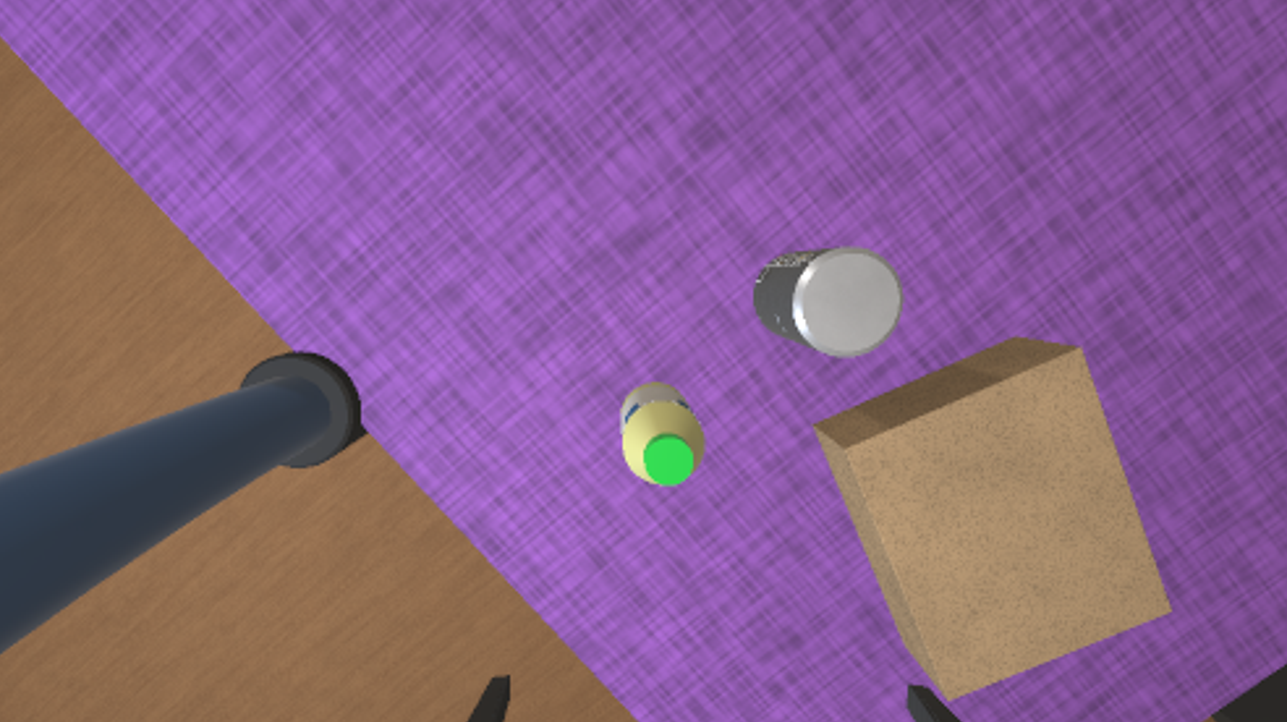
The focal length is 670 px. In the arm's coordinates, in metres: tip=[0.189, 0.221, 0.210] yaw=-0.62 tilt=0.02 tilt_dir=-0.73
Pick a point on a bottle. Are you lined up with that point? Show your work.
Bottle: pixel (660, 435)
Going straight down, the gripper lands at: (648, 431)
Error right in the picture ≈ 0.007 m
Error up in the picture ≈ 0.001 m
Picture right, in the arm's axes = (cos(yaw), sin(yaw)) = (cos(-0.62), sin(-0.62)) = (0.814, -0.581)
Picture up, in the arm's axes = (-sin(yaw), cos(yaw)) = (0.581, 0.814)
Move = error right * picture right + error up * picture up = 0.007 * (0.814, -0.581) + 0.001 * (0.581, 0.814) = (0.006, -0.003) m
Goal = tip + move = (0.189, 0.221) + (0.006, -0.003) = (0.195, 0.218) m
Distance to move = sqrt(0.006^2 + (-0.003)^2) = 0.007 m
Lined up (within 0.02 m)? 0.007 < 0.02, so yes
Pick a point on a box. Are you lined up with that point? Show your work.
Box: pixel (995, 514)
Going straight down, the gripper lands at: (648, 431)
Error right in the picture ≈ 0.245 m
Error up in the picture ≈ -0.063 m
Picture right, in the arm's axes = (cos(yaw), sin(yaw)) = (cos(-0.62), sin(-0.62)) = (0.814, -0.581)
Picture up, in the arm's axes = (-sin(yaw), cos(yaw)) = (0.581, 0.814)
Move = error right * picture right + error up * picture up = 0.245 * (0.814, -0.581) + (-0.063) * (0.581, 0.814) = (0.163, -0.194) m
Goal = tip + move = (0.189, 0.221) + (0.163, -0.194) = (0.352, 0.027) m
Distance to move = sqrt(0.163^2 + (-0.194)^2) = 0.253 m
Lined up (within 0.02 m)? 0.253 >= 0.02, so no
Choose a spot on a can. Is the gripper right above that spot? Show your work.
Can: pixel (830, 299)
Going straight down, the gripper lands at: (648, 431)
Error right in the picture ≈ 0.105 m
Error up in the picture ≈ 0.086 m
Picture right, in the arm's axes = (cos(yaw), sin(yaw)) = (cos(-0.62), sin(-0.62)) = (0.814, -0.581)
Picture up, in the arm's axes = (-sin(yaw), cos(yaw)) = (0.581, 0.814)
Move = error right * picture right + error up * picture up = 0.105 * (0.814, -0.581) + 0.086 * (0.581, 0.814) = (0.135, 0.009) m
Goal = tip + move = (0.189, 0.221) + (0.135, 0.009) = (0.324, 0.230) m
Distance to move = sqrt(0.135^2 + 0.009^2) = 0.135 m
Lined up (within 0.02 m)? 0.135 >= 0.02, so no
